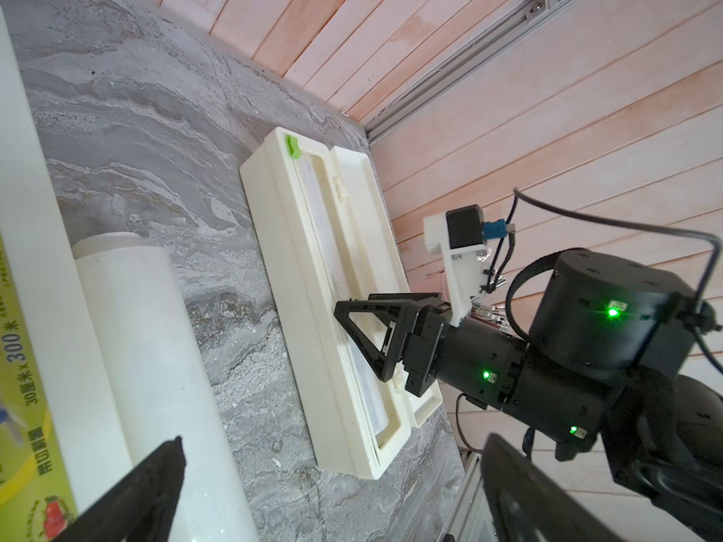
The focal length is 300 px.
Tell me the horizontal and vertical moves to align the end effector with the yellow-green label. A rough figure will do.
5 inches left / 1 inch down
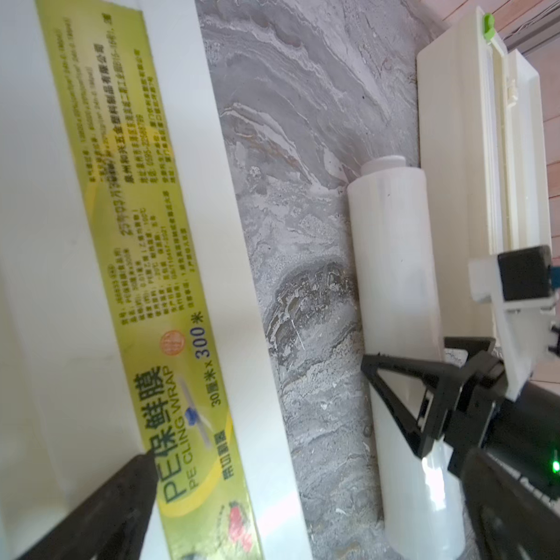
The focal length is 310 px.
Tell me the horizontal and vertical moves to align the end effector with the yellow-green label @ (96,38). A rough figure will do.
3 inches left / 4 inches up
